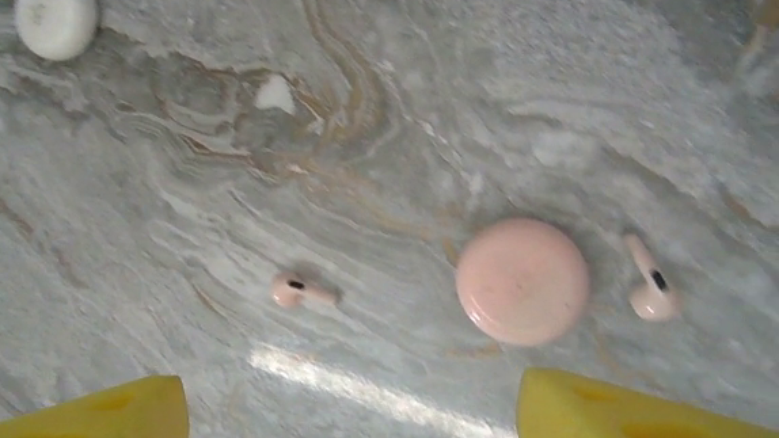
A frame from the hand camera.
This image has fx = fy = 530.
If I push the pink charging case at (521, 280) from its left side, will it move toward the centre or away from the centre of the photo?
away from the centre
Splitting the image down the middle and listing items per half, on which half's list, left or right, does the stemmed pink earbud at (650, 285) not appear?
left
